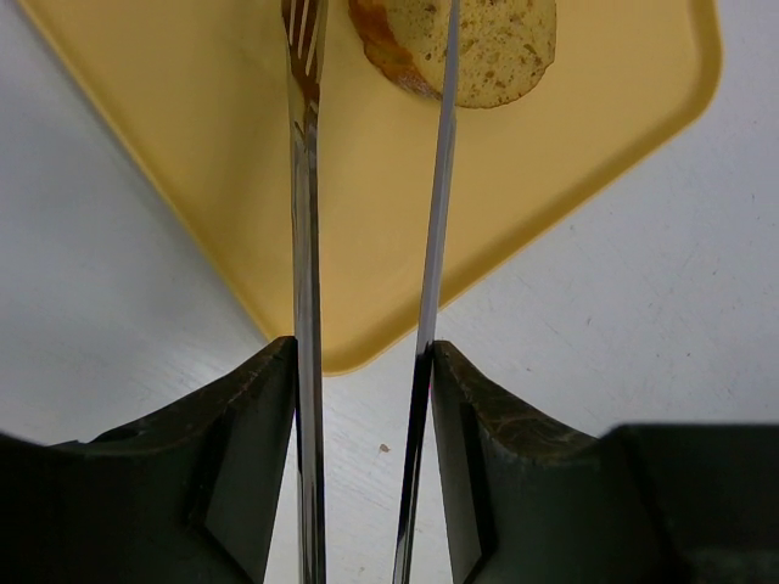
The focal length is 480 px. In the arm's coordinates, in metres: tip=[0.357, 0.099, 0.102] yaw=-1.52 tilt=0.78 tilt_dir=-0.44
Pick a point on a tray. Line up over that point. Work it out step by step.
Tray: at (184, 145)
Going straight down, the gripper lands at: (293, 297)
Offset right in the image ≈ -0.043 m
Offset up in the image ≈ 0.067 m
Image right, in the arm's axes = (cos(yaw), sin(yaw)) = (cos(-1.52), sin(-1.52)) = (0.051, -0.999)
Image up, in the arm's axes = (-sin(yaw), cos(yaw)) = (0.999, 0.051)
Move = offset right × image right + offset up × image up = -0.043 × (0.051, -0.999) + 0.067 × (0.999, 0.051) = (0.065, 0.046) m
Target = tip + move = (0.357, 0.099) + (0.065, 0.046) = (0.422, 0.145) m
Distance to move = √(0.065² + 0.046²) = 0.080 m
Lined up before moving (within 0.02 m)? 0.080 ≥ 0.02, so no
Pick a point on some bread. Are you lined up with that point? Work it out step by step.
Bread: at (475, 43)
Going straight down, the gripper lands at: (293, 297)
Offset right in the image ≈ 0.075 m
Offset up in the image ≈ 0.111 m
Image right, in the arm's axes = (cos(yaw), sin(yaw)) = (cos(-1.52), sin(-1.52)) = (0.051, -0.999)
Image up, in the arm's axes = (-sin(yaw), cos(yaw)) = (0.999, 0.051)
Move = offset right × image right + offset up × image up = 0.075 × (0.051, -0.999) + 0.111 × (0.999, 0.051) = (0.115, -0.069) m
Target = tip + move = (0.357, 0.099) + (0.115, -0.069) = (0.472, 0.030) m
Distance to move = √(0.115² + (-0.069)²) = 0.134 m
Lined up (within 0.02 m)? 0.134 ≥ 0.02, so no
